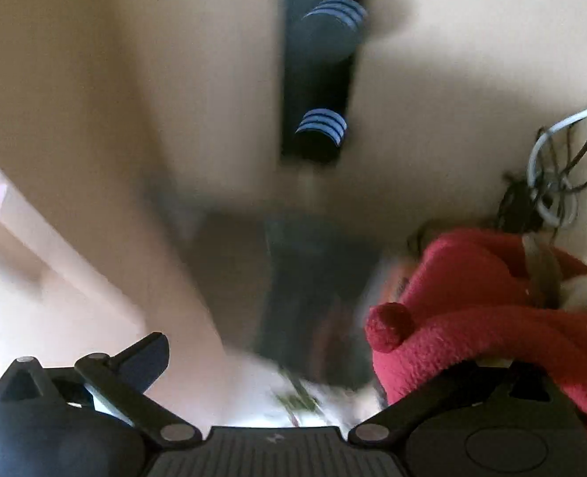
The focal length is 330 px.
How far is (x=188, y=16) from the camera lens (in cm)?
29.0

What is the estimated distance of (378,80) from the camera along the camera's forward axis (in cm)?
33.1

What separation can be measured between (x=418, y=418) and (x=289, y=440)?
28 millimetres

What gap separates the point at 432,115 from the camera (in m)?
0.35

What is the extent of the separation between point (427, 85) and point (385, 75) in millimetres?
49

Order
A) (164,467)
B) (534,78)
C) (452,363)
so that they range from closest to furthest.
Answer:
1. (164,467)
2. (452,363)
3. (534,78)

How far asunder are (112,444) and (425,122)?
0.41 metres

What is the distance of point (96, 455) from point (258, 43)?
36.5 cm

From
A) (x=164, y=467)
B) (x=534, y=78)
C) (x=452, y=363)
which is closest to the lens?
(x=164, y=467)

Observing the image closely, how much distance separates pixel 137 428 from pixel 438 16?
1.213 ft

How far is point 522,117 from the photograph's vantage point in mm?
292

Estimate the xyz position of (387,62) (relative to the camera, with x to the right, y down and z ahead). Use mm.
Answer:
(102, -192, 310)

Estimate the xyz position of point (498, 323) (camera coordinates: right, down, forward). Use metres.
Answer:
(0.057, 0.022, 0.075)

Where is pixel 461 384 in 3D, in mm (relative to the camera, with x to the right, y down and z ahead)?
(44, 36, 70)

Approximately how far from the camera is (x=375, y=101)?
13.93 inches

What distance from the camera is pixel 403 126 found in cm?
36.7

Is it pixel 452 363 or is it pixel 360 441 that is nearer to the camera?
pixel 360 441

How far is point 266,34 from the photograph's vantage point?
29.7 centimetres

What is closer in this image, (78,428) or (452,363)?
(78,428)

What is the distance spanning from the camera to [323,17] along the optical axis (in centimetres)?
26.4

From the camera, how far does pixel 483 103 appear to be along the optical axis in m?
0.31

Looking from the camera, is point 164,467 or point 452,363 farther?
point 452,363
